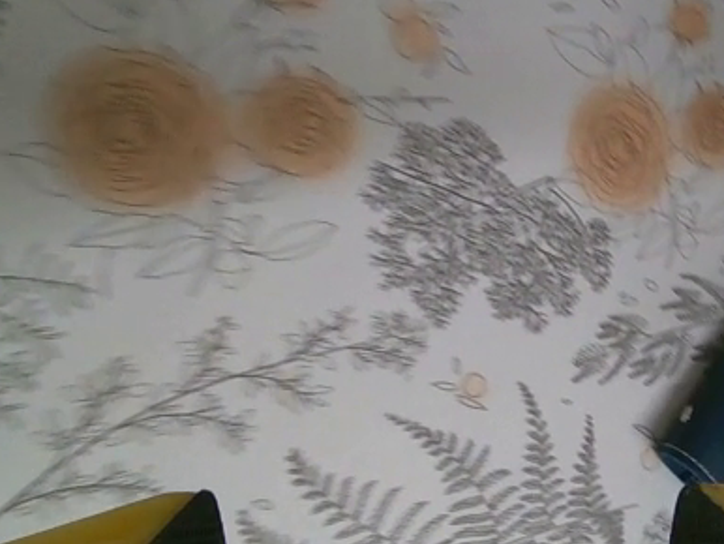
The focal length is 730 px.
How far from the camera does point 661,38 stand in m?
0.23

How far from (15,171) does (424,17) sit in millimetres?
114

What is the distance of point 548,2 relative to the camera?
0.723 ft

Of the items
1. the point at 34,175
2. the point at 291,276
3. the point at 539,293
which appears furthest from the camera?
the point at 539,293

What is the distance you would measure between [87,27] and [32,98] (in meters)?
0.02

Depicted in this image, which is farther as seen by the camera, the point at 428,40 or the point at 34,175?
the point at 428,40

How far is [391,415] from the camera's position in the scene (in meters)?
0.21

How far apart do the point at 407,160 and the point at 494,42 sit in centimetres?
4.6

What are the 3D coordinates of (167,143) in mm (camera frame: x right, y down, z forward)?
(-48, -32, 187)

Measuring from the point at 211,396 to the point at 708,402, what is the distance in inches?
6.21

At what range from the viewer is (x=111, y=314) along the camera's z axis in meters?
0.18

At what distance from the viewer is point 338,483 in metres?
0.20

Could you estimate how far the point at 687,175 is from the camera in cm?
24.0

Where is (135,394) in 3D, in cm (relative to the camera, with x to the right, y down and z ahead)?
(-5.5, 3.0, 18.7)

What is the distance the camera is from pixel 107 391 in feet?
0.61

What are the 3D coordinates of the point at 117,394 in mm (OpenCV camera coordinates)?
(-59, 30, 185)

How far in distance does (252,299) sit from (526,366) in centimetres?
8.6

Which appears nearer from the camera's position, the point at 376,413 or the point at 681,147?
the point at 376,413

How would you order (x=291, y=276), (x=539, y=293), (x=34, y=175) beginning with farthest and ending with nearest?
(x=539, y=293) > (x=291, y=276) > (x=34, y=175)

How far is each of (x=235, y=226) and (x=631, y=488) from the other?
6.06 inches

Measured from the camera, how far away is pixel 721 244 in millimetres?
246

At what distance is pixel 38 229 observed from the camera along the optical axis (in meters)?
0.18

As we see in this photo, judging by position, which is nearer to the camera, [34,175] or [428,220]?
[34,175]
